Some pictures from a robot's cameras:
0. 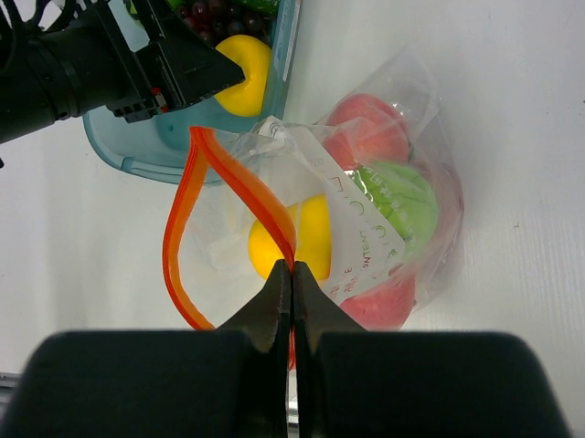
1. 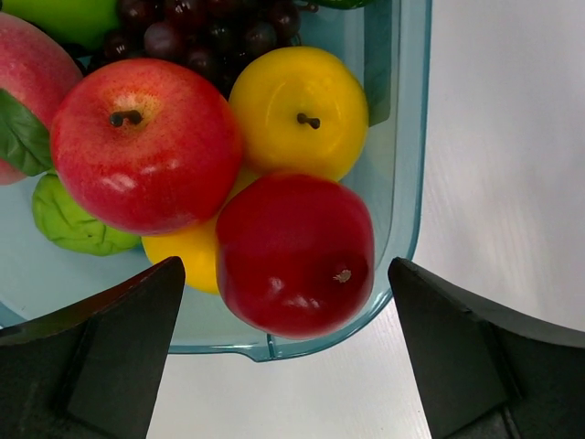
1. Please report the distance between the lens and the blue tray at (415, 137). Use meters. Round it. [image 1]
0.17 metres
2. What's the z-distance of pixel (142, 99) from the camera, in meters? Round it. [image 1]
0.14 metres
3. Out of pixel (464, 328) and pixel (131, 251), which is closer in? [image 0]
pixel (464, 328)
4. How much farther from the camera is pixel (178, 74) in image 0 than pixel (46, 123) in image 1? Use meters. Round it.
0.11 metres
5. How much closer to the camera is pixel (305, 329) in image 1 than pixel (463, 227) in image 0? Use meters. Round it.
0.21 metres
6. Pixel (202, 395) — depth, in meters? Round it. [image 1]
0.29 metres
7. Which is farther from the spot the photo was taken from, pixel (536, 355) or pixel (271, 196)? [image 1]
pixel (271, 196)
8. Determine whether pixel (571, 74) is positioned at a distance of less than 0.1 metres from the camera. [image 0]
no
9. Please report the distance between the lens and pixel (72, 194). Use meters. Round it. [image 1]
0.14 metres
